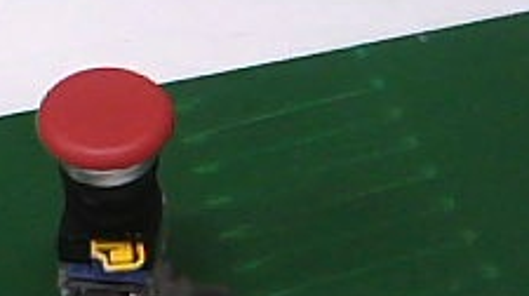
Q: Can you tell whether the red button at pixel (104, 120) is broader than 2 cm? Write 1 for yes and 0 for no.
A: 1
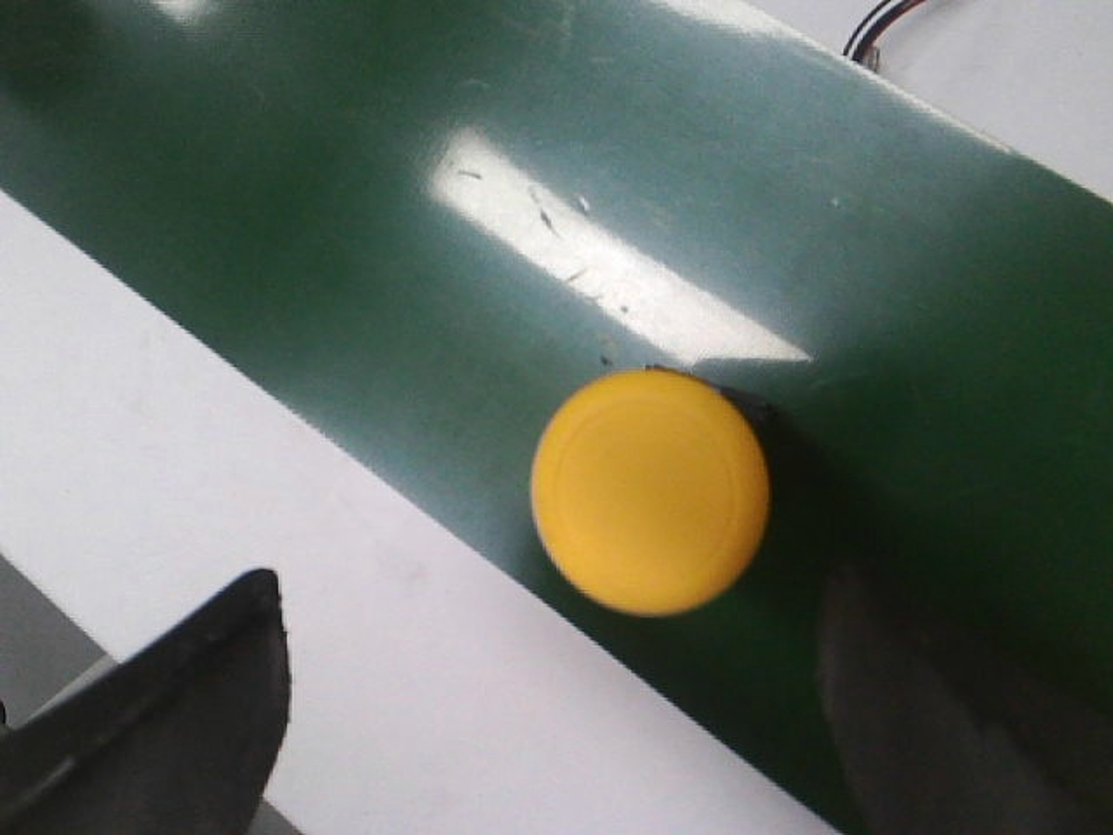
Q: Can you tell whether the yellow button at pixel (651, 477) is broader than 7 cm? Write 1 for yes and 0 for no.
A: 0
